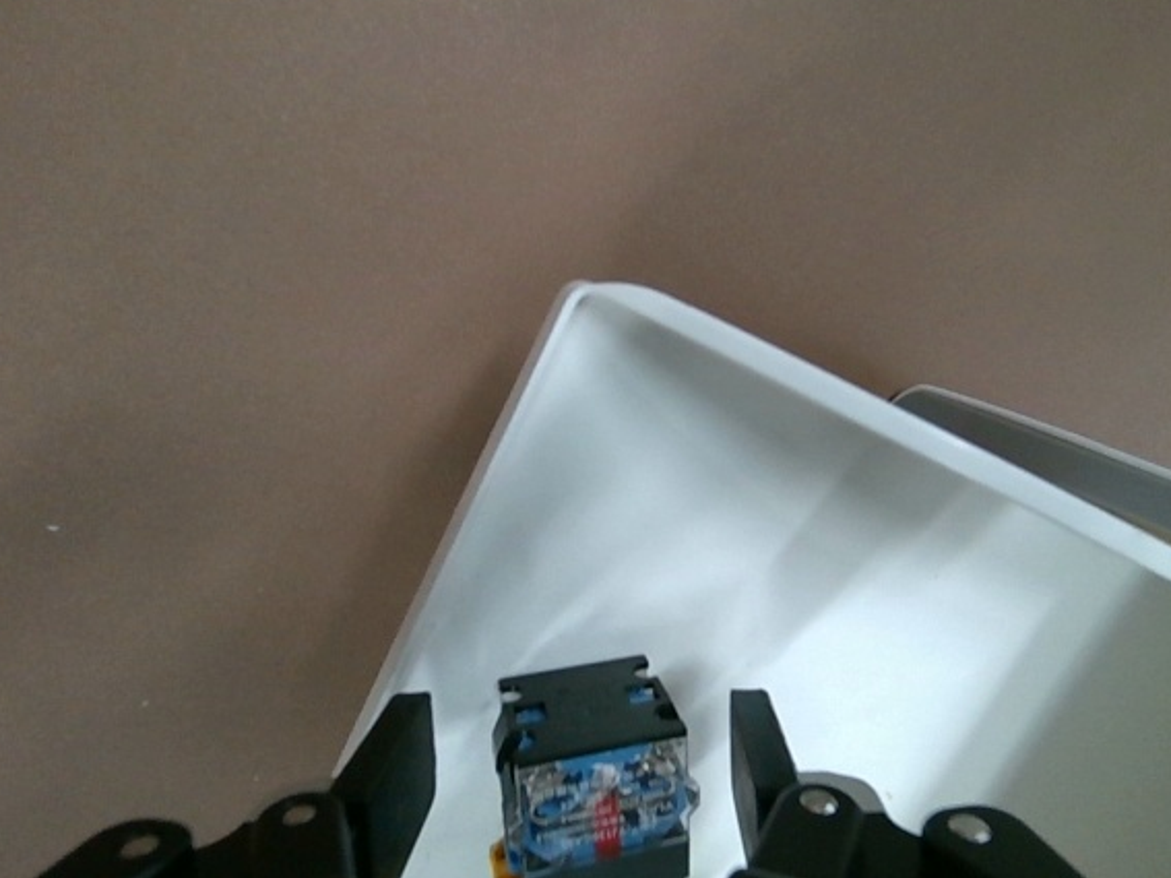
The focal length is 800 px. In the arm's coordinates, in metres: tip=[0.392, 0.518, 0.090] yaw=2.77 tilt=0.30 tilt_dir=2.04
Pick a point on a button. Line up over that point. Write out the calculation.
Button: at (587, 765)
Spot straight below the gripper: (579, 725)
Offset right in the picture: about 0.000 m
Offset up in the picture: about 0.001 m
Picture right, in the arm's axes = (cos(yaw), sin(yaw)) = (cos(2.77), sin(2.77)) = (-0.932, 0.363)
Picture up, in the arm's axes = (-sin(yaw), cos(yaw)) = (-0.363, -0.932)
Move = offset right * picture right + offset up * picture up = 0.000 * (-0.932, 0.363) + 0.001 * (-0.363, -0.932) = (0.000, -0.001) m
Target = tip + move = (0.392, 0.518) + (0.000, -0.001) = (0.392, 0.517) m
Distance to move = sqrt(0.000^2 + (-0.001)^2) = 0.001 m
Lined up to begin with (within 0.02 m)? 0.001 < 0.02, so yes
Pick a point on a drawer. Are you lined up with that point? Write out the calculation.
Drawer: at (507, 455)
Spot straight below the gripper: (579, 725)
Offset right in the picture: about -0.010 m
Offset up in the picture: about 0.054 m
Picture right, in the arm's axes = (cos(yaw), sin(yaw)) = (cos(2.77), sin(2.77)) = (-0.932, 0.363)
Picture up, in the arm's axes = (-sin(yaw), cos(yaw)) = (-0.363, -0.932)
Move = offset right * picture right + offset up * picture up = -0.010 * (-0.932, 0.363) + 0.054 * (-0.363, -0.932) = (-0.010, -0.054) m
Target = tip + move = (0.392, 0.518) + (-0.010, -0.054) = (0.382, 0.464) m
Distance to move = sqrt((-0.010)^2 + (-0.054)^2) = 0.055 m
Lined up (within 0.02 m)? 0.055 >= 0.02, so no
